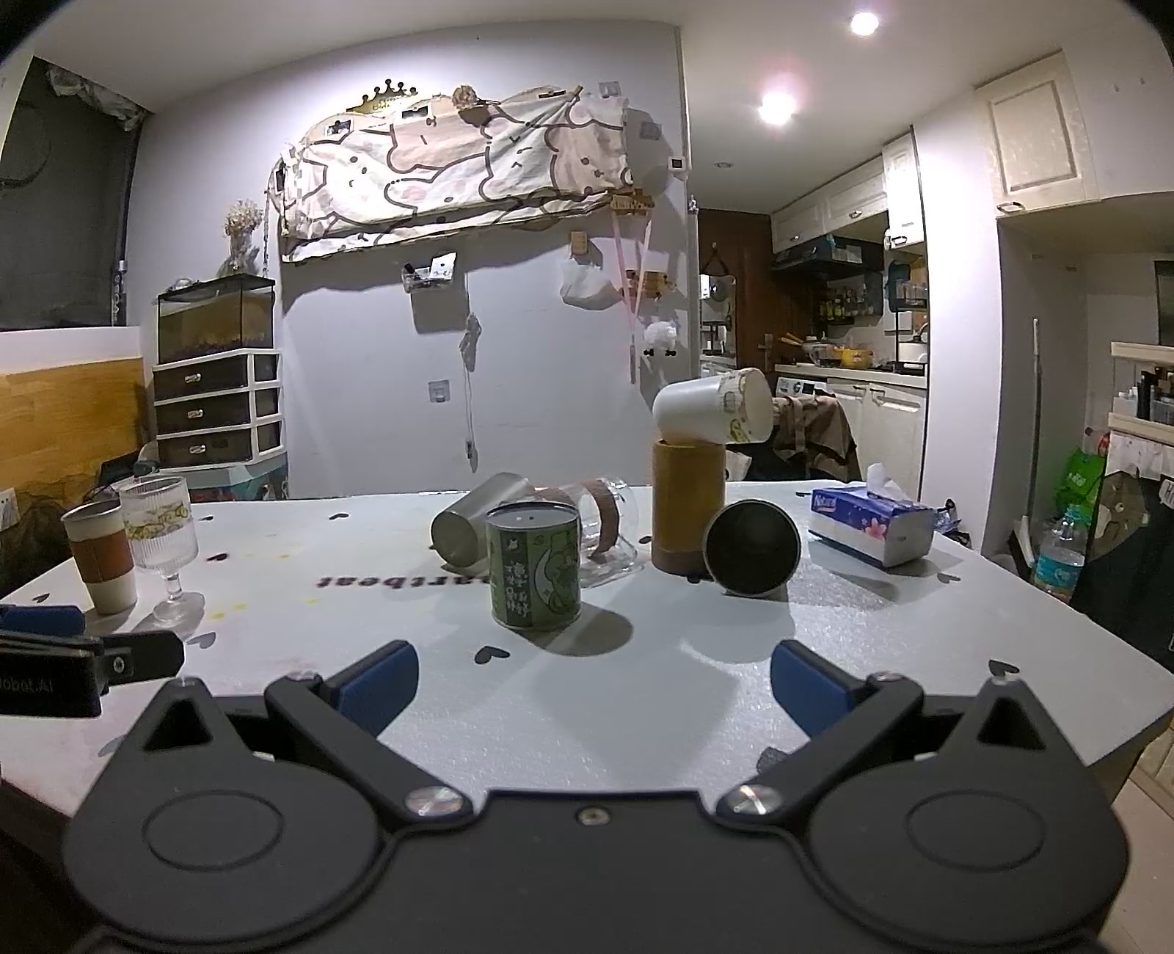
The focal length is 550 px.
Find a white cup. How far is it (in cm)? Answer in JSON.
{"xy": [723, 409], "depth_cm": 42.6}
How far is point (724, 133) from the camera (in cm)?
190.2
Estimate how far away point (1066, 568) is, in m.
1.115
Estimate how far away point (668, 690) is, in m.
0.314
